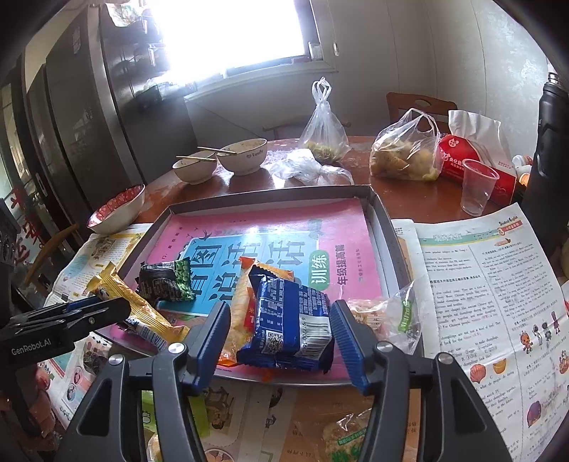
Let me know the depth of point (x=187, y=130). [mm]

around 1090 millimeters

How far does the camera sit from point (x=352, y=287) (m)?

around 0.184 meters

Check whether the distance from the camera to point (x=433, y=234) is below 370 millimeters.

yes

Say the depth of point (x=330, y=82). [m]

around 0.918 meters

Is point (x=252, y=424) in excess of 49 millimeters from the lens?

yes

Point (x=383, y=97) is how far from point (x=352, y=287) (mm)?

around 1248 millimeters

